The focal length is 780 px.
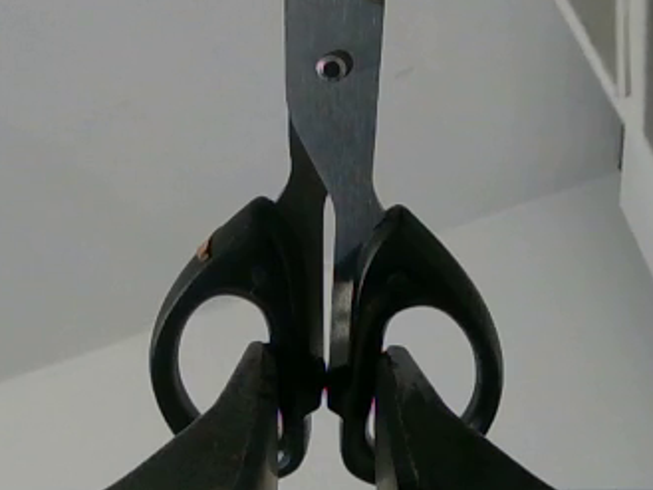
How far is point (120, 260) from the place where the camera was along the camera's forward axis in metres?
0.964

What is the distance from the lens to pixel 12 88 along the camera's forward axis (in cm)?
66.1

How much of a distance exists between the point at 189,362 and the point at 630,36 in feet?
3.259

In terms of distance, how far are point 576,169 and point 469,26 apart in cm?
37.3

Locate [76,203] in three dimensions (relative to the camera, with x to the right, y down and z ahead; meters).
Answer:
(-0.266, -0.044, 0.833)

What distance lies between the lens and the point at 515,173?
1.012 metres

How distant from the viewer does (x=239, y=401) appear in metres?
0.109

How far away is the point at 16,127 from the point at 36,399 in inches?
22.28

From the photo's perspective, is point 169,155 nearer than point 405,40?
No

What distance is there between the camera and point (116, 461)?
3.554 ft

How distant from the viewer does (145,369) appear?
1126 millimetres

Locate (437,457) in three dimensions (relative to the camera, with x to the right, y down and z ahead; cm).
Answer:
(1.3, 2.4, 8.8)

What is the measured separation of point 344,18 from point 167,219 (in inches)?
32.16

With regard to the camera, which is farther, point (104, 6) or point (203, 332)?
point (203, 332)

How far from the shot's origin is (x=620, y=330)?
99.2 cm

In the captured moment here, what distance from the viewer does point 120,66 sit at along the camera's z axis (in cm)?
67.2

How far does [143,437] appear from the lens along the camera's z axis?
1085 millimetres

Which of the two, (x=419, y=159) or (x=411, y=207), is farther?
(x=411, y=207)

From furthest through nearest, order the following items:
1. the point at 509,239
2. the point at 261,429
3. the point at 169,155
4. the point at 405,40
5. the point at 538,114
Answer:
1. the point at 509,239
2. the point at 538,114
3. the point at 169,155
4. the point at 405,40
5. the point at 261,429

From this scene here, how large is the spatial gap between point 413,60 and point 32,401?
75.8 cm

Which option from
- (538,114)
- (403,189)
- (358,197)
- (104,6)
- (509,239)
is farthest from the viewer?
(509,239)

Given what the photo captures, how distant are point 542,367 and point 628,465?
15.4 centimetres

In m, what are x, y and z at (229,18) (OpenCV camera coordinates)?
(-0.082, -0.191, 0.657)
